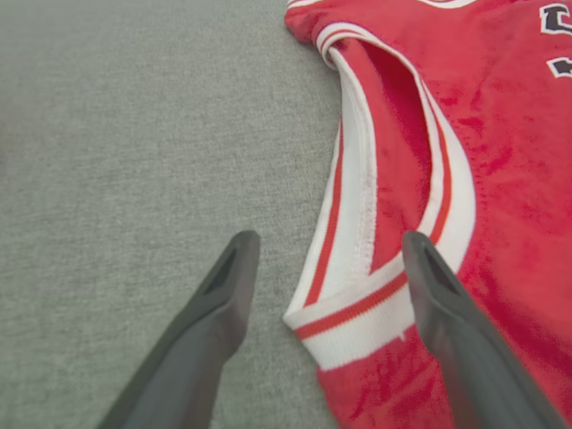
Estimate the distance from the camera to point x=401, y=15.
8.3 inches
Point x=408, y=38 — depth?
7.7 inches
How far is point x=28, y=373 from me, looking through this camera?
4.5 inches
Point x=345, y=350 from point x=408, y=38, distance?
6.7 inches
whats closer to the camera point x=345, y=350 or point x=133, y=69
point x=345, y=350
I want to know how far point x=343, y=208 is from the camera.
5.0 inches
Based on this photo, what's the distance between point x=28, y=373 and point x=343, y=208?
4.0 inches
Depth reading at point x=396, y=345?
3.9 inches
